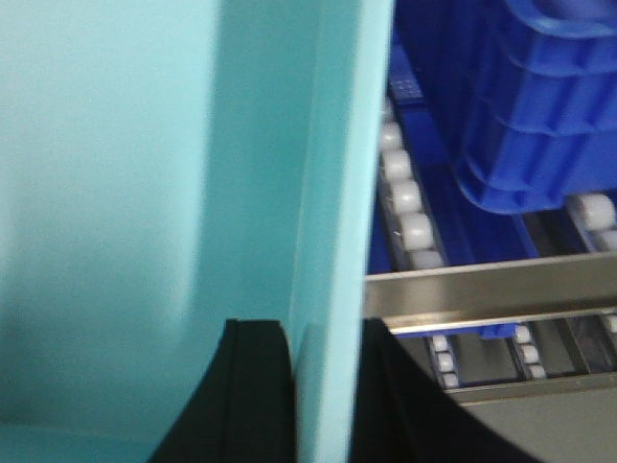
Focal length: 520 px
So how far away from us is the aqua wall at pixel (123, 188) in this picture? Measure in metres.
0.191

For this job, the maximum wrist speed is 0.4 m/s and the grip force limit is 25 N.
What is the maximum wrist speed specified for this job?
The maximum wrist speed specified for this job is 0.4 m/s.

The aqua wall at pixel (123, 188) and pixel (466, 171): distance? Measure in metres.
0.314

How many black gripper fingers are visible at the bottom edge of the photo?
Two fingers

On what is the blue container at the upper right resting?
The blue container is resting on tracks fitted with white rollers.

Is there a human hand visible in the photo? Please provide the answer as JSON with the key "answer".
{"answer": "no"}

